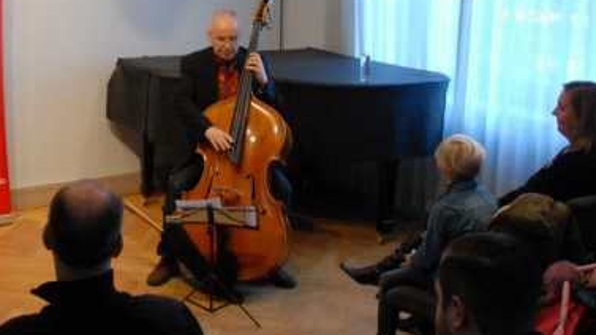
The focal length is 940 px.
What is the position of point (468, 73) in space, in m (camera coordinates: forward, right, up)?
(4.89, 0.88, 0.48)

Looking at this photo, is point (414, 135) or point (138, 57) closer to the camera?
point (414, 135)

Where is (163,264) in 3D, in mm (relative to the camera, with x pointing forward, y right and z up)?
(4336, -628, -454)

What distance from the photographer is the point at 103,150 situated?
5.65 metres

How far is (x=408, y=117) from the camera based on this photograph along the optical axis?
4653 mm

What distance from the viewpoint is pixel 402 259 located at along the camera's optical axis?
11.6 ft

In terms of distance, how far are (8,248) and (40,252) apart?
0.56 feet

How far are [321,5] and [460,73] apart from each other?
1.25m

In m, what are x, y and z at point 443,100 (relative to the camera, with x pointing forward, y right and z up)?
(4.81, 0.74, 0.34)

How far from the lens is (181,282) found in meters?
4.31

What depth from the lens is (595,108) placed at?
136 inches

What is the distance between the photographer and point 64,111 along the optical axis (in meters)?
5.43

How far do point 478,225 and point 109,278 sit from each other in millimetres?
1454

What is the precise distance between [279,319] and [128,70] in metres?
2.03

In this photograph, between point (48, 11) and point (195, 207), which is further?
point (48, 11)

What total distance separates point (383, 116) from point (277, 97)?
0.58m

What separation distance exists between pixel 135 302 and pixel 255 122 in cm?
210

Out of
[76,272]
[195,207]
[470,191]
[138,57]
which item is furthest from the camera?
[138,57]

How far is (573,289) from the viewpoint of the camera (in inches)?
108

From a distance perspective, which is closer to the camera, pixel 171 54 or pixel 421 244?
pixel 421 244

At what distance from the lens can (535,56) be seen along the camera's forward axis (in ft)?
14.9

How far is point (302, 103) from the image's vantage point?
4645mm

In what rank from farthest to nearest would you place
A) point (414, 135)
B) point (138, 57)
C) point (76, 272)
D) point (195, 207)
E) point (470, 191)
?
1. point (138, 57)
2. point (414, 135)
3. point (195, 207)
4. point (470, 191)
5. point (76, 272)
